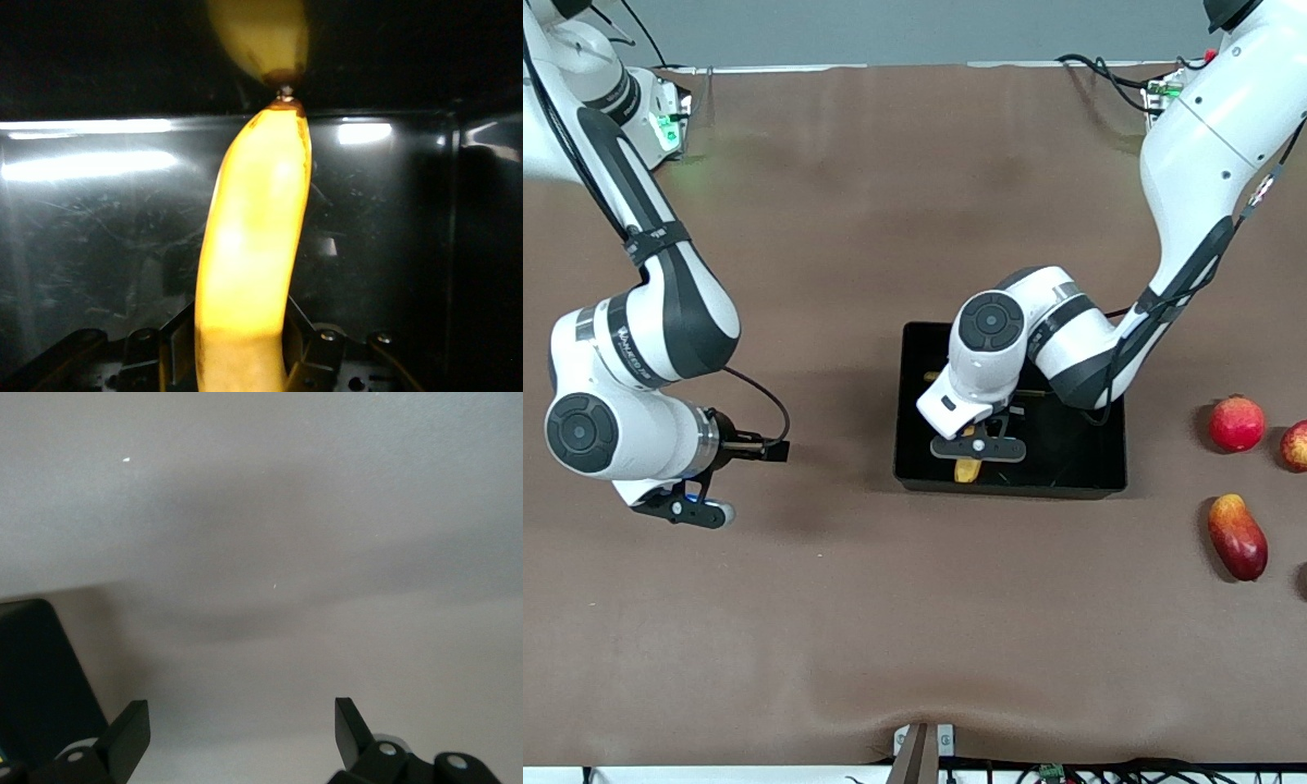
Query: How far is the fingertip position from the tray at pixel (33, 678) (cm)?
Result: 21.0
